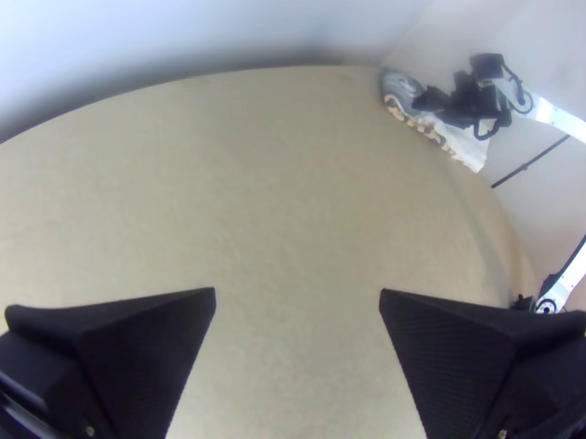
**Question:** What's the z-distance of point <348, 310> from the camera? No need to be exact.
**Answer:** ~30 centimetres

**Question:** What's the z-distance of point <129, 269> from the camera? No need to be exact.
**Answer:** ~23 centimetres

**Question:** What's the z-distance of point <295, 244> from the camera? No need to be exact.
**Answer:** ~31 centimetres

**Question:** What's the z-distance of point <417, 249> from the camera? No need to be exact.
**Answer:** ~39 centimetres

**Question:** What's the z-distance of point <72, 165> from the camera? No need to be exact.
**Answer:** ~24 centimetres

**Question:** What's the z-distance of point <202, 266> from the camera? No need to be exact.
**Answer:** ~26 centimetres

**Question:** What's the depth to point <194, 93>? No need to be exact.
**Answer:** ~35 centimetres

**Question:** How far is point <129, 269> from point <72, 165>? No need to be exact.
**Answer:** ~14 centimetres

